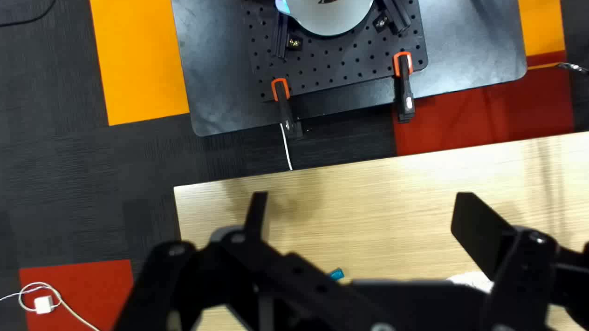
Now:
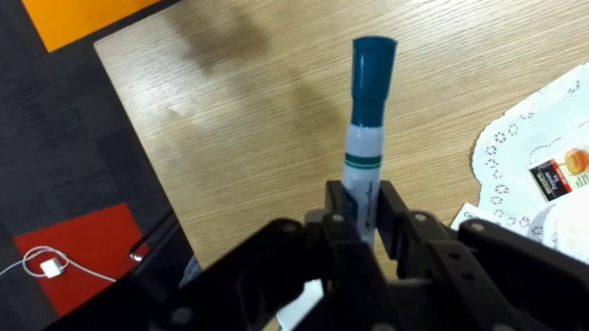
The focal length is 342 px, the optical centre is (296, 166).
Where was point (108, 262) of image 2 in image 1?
[98, 312]
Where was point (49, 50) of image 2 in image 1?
[110, 123]
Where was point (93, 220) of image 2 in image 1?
[96, 269]
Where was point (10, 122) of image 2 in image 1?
[57, 171]
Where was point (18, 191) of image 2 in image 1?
[41, 228]
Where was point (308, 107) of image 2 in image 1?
hidden
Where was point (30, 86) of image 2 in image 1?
[84, 148]
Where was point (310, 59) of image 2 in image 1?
[303, 230]
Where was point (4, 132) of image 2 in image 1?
[48, 178]
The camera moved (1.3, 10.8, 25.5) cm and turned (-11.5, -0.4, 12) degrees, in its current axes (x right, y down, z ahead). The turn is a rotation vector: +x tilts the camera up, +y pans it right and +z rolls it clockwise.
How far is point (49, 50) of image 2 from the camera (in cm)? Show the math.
Match in image 1: (110, 123)
Lens distortion: small
Without the rotation = (110, 123) rotated by (11.5, 0.4, -12) degrees = (94, 93)
Shift in x = 94 - 49 = 45 px
Pixels from centre = 94 - 296 = -202 px
Depth = (focal length * move right - pixels from centre * move ahead) / shift = (342 * 1.3 - (-202) * 25.5) / 45 = (444.6 - (-5151)) / 45 = 5595.6 / 45 = 124.3 cm
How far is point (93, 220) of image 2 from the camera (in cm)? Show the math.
Match in image 1: (96, 269)
Lens distortion: small
Without the rotation = (96, 269) rotated by (11.5, 0.4, -12) degrees = (126, 234)
Shift in x = 126 - 93 = 33 px
Pixels from centre = 126 - 296 = -170 px
Depth = (focal length * move right - pixels from centre * move ahead) / shift = (342 * 1.3 - (-170) * 25.5) / 33 = (444.6 - (-4335)) / 33 = 4779.6 / 33 = 144.8 cm
